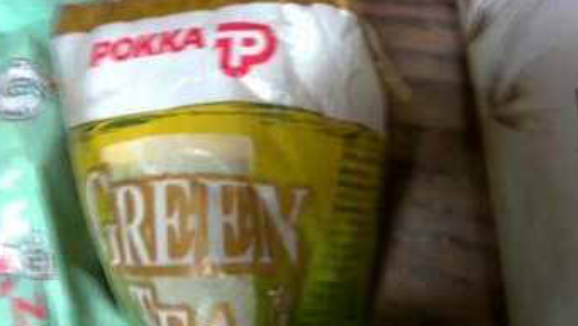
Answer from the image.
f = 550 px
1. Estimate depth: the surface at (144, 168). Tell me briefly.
3.4 in from the camera.
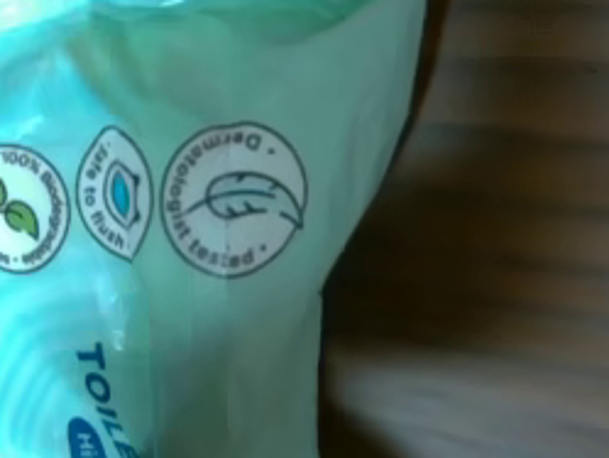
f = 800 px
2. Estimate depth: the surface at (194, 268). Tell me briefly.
3.4 in from the camera.
